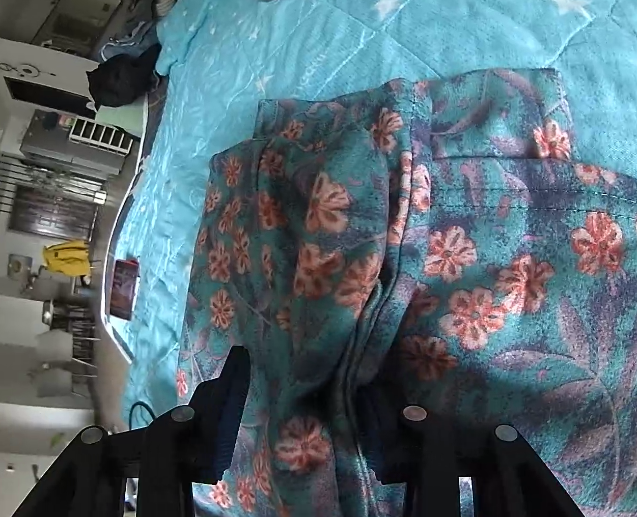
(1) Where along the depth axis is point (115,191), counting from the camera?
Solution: Approx. 3442 mm
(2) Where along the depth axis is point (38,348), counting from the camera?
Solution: Approx. 2694 mm
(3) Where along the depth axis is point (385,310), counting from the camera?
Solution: Approx. 100 mm
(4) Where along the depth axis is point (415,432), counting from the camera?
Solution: Approx. 66 mm
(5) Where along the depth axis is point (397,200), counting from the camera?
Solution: Approx. 103 mm
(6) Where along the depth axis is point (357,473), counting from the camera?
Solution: Approx. 83 mm
